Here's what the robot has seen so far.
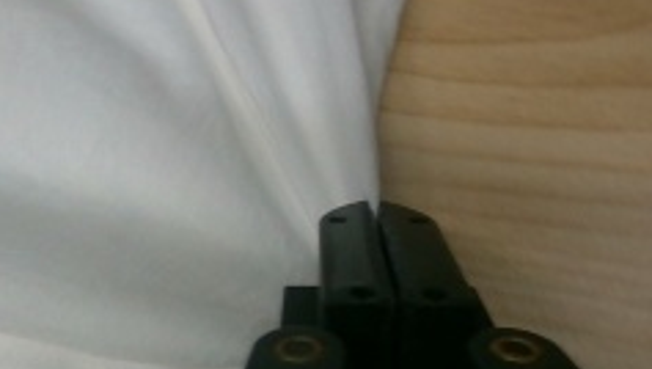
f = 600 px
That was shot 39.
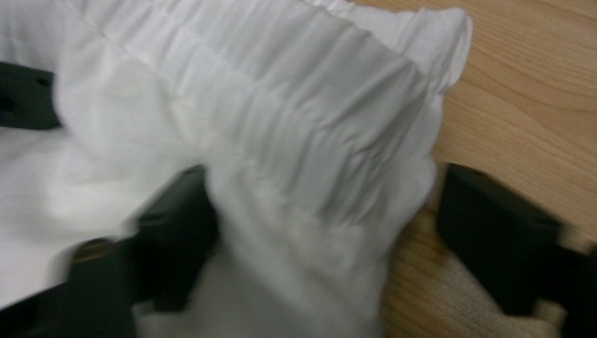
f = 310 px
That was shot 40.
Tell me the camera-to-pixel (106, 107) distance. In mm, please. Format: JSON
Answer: {"estimate_mm": 106}
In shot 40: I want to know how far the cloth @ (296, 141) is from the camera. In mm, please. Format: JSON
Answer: {"estimate_mm": 94}
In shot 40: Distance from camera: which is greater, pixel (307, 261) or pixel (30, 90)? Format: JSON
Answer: {"estimate": "pixel (30, 90)"}
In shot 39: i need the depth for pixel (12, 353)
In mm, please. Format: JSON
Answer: {"estimate_mm": 127}
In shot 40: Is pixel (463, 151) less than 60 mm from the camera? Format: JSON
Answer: {"estimate": false}
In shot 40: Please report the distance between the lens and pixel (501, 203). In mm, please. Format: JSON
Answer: {"estimate_mm": 66}
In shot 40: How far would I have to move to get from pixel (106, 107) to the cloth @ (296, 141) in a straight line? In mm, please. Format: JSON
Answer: {"estimate_mm": 68}
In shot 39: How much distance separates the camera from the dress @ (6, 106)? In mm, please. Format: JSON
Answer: {"estimate_mm": 163}
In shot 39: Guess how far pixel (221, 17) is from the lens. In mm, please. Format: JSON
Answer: {"estimate_mm": 159}
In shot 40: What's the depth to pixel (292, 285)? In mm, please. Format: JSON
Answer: {"estimate_mm": 80}
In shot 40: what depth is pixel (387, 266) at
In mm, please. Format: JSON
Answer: {"estimate_mm": 92}
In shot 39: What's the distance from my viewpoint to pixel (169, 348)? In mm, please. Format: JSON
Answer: {"estimate_mm": 122}
